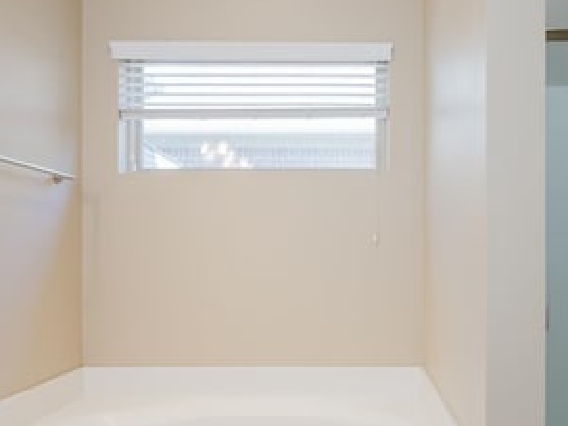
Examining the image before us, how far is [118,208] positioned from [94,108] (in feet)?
1.34

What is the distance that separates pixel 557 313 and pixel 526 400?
0.56 metres

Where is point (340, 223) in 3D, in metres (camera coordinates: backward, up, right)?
(-2.41, -0.05, 0.24)

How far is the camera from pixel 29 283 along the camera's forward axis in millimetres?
2163

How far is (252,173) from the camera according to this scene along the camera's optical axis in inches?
97.4

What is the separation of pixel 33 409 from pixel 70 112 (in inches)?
43.3

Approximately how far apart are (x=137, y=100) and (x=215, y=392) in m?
1.21

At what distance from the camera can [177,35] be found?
2522 millimetres

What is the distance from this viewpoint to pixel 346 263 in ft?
7.85

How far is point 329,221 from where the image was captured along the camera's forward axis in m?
2.41

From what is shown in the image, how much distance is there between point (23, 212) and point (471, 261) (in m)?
1.49

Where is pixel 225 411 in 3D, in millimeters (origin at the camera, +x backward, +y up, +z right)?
(-2227, -737, -207)

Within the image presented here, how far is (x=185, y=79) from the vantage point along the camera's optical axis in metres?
2.56

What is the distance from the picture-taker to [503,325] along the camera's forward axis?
121cm

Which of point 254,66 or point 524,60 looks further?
point 254,66

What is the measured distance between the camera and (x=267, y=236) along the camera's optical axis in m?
2.44

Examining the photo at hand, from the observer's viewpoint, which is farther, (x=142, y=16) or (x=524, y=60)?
(x=142, y=16)

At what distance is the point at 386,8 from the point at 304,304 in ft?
4.01

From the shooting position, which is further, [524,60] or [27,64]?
[27,64]

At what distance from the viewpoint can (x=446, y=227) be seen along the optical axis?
1.80 m

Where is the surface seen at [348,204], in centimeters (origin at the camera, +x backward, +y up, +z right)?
(-241, 3, 27)
